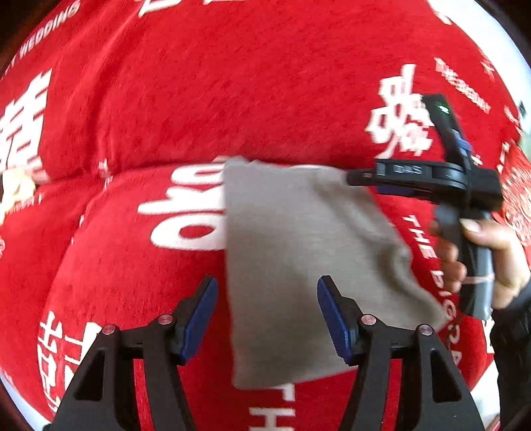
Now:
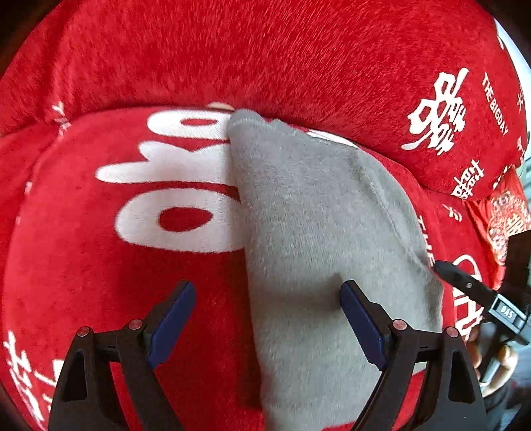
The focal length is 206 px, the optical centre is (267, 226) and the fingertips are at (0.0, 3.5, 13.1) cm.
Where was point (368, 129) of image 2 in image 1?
[337, 151]
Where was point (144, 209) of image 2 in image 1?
[170, 228]
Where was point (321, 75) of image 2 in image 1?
[282, 120]
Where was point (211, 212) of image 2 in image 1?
[215, 226]
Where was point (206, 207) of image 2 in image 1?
[211, 224]
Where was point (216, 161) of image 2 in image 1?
[219, 196]
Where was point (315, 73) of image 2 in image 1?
[278, 120]
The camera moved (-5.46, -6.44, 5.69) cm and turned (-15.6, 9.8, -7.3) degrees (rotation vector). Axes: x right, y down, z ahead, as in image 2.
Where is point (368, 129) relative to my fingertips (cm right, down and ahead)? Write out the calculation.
Match in image 1: (337, 151)
Lens distortion: too large to triangulate
Estimated depth ≈ 25.1 cm
Right of the camera ≈ 14.8 cm
Down from the camera ≈ -14.3 cm
Offset = (right, down, depth) − fingertips = (14.8, -14.3, 25.1) − (0.0, 3.5, 13.1) = (14.8, -17.8, 12.0) cm
If I closed now, would that point be between the fingertips? no
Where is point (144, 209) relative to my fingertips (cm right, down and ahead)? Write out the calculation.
Match in image 1: (170, 228)
Lens distortion: noticeable, but triangulation still works here
Corrected for the turn = (170, 228) rotated by (15.6, -9.8, 7.3) degrees = (121, 151)
Parallax in y = 151 − 209 = -58 px
Pixels from centre = 151 − 226 = -75 px
Depth = (focal length × move down − pixels from centre × move ahead) / parallax = (206 × (-6.44) − (-75) × 5.69) / (-58) = (-1326.64 − (-426.75)) / (-58) = -899.89 / (-58) = 15.5 cm
Right of the camera ≈ -10.6 cm
Down from the camera ≈ -1.5 cm
Offset = (right, down, depth) − fingertips = (-10.6, -1.5, 15.5) − (0.0, 3.5, 13.1) = (-10.6, -5.0, 2.4) cm
If I closed now, would that point be between the fingertips? no
